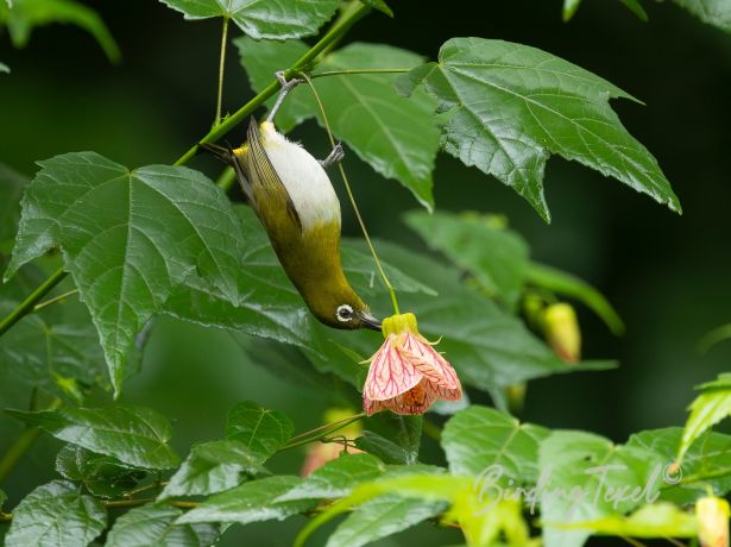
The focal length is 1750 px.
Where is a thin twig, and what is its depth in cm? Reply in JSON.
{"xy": [352, 199], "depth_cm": 55.6}
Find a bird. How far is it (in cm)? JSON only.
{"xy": [298, 215], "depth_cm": 59.7}
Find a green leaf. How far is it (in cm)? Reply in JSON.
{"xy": [531, 117], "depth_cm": 54.9}
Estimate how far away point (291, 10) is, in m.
0.588
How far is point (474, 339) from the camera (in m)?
0.758
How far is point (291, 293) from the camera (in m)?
0.615
